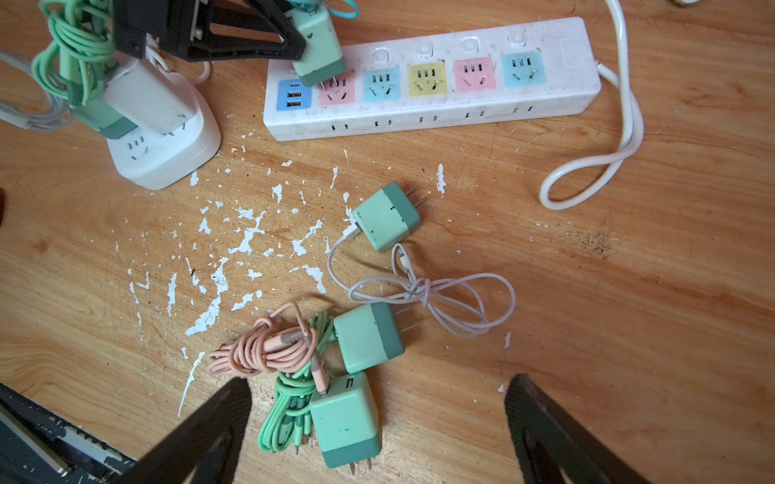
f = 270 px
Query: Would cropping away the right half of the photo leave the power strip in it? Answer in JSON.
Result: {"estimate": "no"}
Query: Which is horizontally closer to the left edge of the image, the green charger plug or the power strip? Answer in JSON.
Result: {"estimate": "the green charger plug"}
